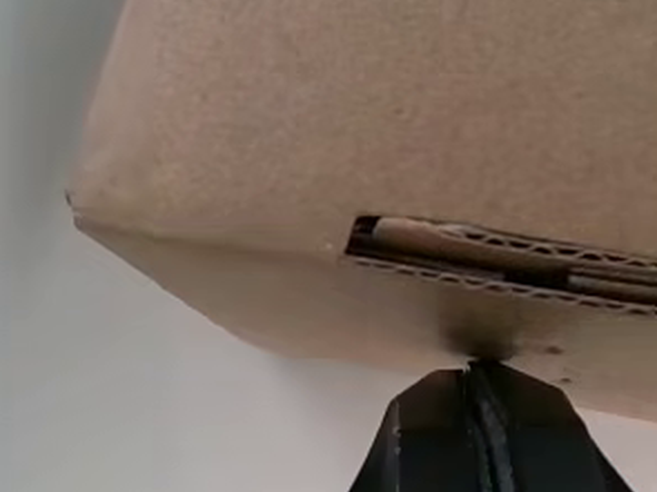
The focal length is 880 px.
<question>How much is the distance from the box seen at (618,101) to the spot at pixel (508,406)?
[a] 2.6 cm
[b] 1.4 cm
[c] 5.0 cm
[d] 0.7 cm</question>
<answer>[a]</answer>
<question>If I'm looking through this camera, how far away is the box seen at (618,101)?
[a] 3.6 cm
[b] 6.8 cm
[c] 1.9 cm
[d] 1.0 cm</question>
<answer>[b]</answer>
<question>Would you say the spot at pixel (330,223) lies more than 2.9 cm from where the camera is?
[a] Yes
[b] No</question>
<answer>[a]</answer>
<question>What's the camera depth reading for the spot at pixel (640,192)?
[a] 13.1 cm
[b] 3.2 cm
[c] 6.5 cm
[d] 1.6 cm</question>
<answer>[c]</answer>
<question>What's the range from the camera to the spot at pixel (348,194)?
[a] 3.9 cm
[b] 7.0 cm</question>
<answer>[b]</answer>
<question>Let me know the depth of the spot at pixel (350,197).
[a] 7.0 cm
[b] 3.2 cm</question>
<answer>[a]</answer>
